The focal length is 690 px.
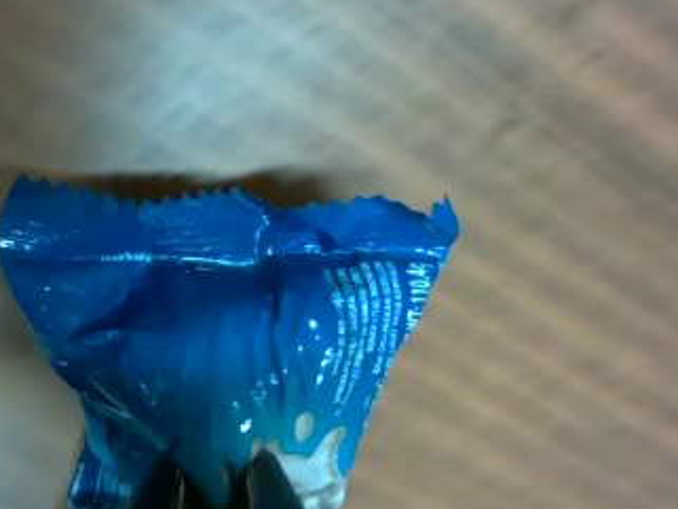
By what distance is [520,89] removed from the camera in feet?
0.421

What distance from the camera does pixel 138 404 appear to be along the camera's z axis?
88 millimetres

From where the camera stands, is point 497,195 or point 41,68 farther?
point 497,195

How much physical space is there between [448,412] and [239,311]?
63 millimetres

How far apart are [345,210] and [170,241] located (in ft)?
0.088

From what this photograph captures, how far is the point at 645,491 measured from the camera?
0.170m

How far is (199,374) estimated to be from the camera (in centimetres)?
8.9

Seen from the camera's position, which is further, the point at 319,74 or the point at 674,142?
the point at 674,142

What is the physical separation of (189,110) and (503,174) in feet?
0.196

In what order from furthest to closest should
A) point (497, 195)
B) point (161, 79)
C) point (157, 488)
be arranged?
point (497, 195)
point (161, 79)
point (157, 488)

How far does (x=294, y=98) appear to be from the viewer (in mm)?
111

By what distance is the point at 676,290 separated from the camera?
6.21 inches

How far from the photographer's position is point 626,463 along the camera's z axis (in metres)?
0.165

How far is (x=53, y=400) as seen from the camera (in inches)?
4.16

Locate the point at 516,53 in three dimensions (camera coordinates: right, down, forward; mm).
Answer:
(30, -35, 126)

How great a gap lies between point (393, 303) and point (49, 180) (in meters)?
0.054

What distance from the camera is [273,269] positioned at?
0.323 feet

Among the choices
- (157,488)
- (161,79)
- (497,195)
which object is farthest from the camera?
(497,195)

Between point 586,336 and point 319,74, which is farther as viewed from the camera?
point 586,336

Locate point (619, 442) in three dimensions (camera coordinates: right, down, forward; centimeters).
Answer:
(6.0, 4.1, 16.3)

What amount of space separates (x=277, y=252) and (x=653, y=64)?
86 millimetres

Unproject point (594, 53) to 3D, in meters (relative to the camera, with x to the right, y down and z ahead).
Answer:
(0.045, -0.037, 0.133)

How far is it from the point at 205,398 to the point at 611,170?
0.094m
